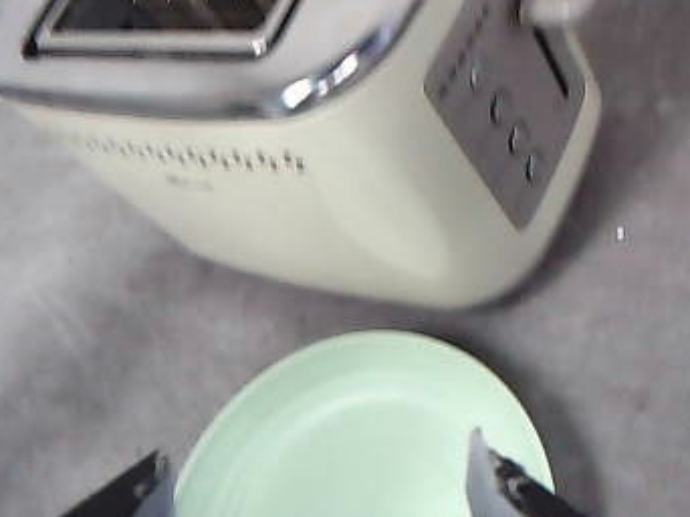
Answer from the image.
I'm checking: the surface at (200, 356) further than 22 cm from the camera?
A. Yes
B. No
A. Yes

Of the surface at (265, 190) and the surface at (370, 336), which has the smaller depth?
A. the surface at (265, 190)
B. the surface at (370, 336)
A. the surface at (265, 190)

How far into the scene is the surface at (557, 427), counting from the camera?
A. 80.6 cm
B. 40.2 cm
B. 40.2 cm

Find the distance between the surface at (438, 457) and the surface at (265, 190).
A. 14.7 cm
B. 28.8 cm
A. 14.7 cm

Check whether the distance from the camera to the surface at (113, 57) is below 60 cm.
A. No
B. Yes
B. Yes

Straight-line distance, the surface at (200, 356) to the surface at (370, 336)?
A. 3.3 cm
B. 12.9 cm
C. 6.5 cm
B. 12.9 cm

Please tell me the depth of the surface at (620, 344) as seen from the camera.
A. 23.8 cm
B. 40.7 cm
B. 40.7 cm

